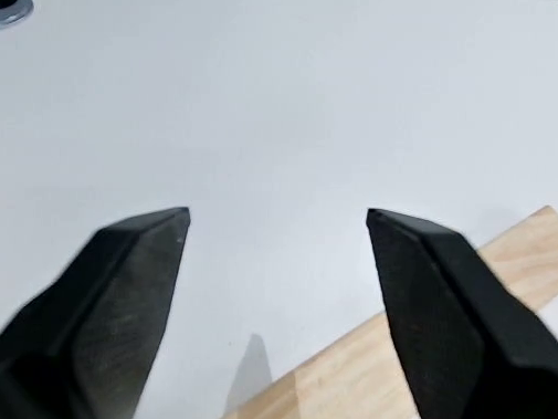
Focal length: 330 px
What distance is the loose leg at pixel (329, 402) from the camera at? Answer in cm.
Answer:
14.2cm
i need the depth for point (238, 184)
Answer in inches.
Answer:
8.0in
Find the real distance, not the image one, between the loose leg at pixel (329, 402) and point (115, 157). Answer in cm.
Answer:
17.6cm
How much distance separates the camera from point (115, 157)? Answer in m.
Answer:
0.202m
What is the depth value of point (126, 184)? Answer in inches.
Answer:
7.6in
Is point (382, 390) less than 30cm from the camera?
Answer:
yes
